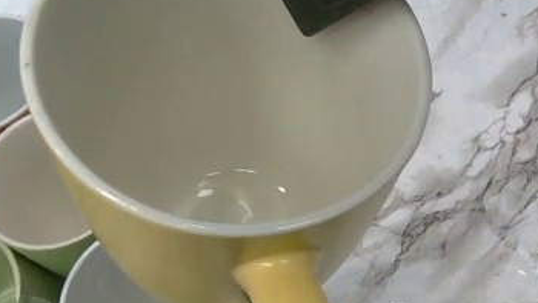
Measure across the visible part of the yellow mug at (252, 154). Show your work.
Real size ~ 8.7 cm
Edges: (122, 270), (413, 14)
Apparent size = sqrt((413 - 122)**2 + (270 - 14)**2) = 388 px
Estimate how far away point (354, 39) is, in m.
0.148
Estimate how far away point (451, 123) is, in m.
0.413
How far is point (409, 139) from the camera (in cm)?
12.3
